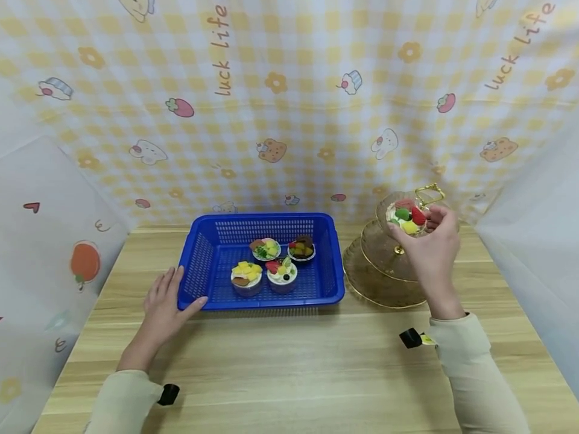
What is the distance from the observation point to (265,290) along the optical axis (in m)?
0.68

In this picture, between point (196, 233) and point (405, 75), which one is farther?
point (196, 233)

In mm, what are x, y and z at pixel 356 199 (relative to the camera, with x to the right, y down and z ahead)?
(176, -49, 724)

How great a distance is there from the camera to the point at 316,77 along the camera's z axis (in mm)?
457

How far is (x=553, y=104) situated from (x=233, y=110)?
58.0 centimetres

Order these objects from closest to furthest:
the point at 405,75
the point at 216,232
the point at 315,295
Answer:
the point at 405,75, the point at 315,295, the point at 216,232

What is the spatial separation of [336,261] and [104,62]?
1.856 ft

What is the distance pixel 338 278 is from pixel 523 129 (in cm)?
49.8

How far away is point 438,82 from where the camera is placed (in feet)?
1.54

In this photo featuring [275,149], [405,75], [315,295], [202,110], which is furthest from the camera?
[315,295]

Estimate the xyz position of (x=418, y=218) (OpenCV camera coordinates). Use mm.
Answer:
(216, 3, 456)

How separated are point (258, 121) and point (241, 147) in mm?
76

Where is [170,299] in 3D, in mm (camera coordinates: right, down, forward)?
(-223, 174, 548)

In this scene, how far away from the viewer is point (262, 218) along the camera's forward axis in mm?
729

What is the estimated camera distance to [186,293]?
1.966 ft

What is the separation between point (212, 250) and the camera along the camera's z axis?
2.435ft

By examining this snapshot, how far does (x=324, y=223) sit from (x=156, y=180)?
0.41 m

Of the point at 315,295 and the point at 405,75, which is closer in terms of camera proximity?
the point at 405,75

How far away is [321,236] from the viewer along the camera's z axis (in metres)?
0.72

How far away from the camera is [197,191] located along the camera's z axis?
715 mm

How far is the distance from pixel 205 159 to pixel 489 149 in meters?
0.62

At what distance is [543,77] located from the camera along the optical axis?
45.1 cm

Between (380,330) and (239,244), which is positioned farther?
(239,244)
